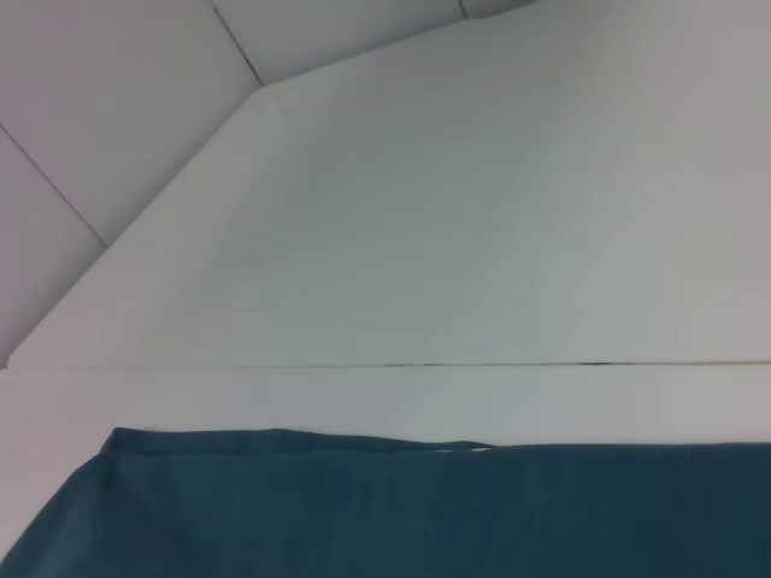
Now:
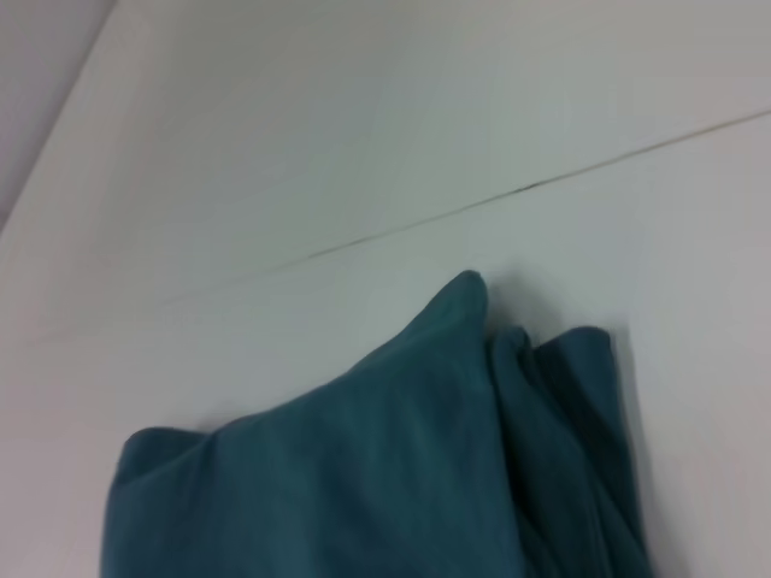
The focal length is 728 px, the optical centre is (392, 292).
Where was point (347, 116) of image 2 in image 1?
[448, 250]
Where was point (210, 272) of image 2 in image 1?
[288, 352]
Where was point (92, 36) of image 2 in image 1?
[232, 111]
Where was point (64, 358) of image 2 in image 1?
[132, 390]
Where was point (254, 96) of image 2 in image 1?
[367, 208]
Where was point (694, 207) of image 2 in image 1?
[747, 426]
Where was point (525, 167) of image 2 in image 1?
[601, 344]
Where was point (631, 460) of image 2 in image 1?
out of view
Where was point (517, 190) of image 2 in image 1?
[588, 362]
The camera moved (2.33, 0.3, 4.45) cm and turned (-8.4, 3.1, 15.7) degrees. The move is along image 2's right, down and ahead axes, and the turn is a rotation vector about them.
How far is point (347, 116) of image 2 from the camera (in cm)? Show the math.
Same point in image 1: (448, 250)
Lens distortion: small
Without the rotation = (448, 250) rotated by (8.4, -3.1, -15.7) degrees = (381, 134)
Shift in x = 381 - 347 = 34 px
Pixels from centre = 381 - 392 = -11 px
Depth = (focal length · move right - pixels from centre · move ahead) / shift = (728 · 2.33 - (-11) · 4.45) / 34 = (1696.24 - (-48.95)) / 34 = 1745.19 / 34 = 51.3 cm
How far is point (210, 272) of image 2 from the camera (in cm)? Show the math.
Same point in image 1: (288, 352)
Lens distortion: small
Without the rotation = (288, 352) rotated by (8.4, -3.1, -15.7) degrees = (254, 278)
Shift in x = 254 - 210 = 44 px
Pixels from centre = 254 - 392 = -138 px
Depth = (focal length · move right - pixels from centre · move ahead) / shift = (728 · 2.33 - (-138) · 4.45) / 44 = (1696.24 - (-614.1)) / 44 = 2310.34 / 44 = 52.5 cm
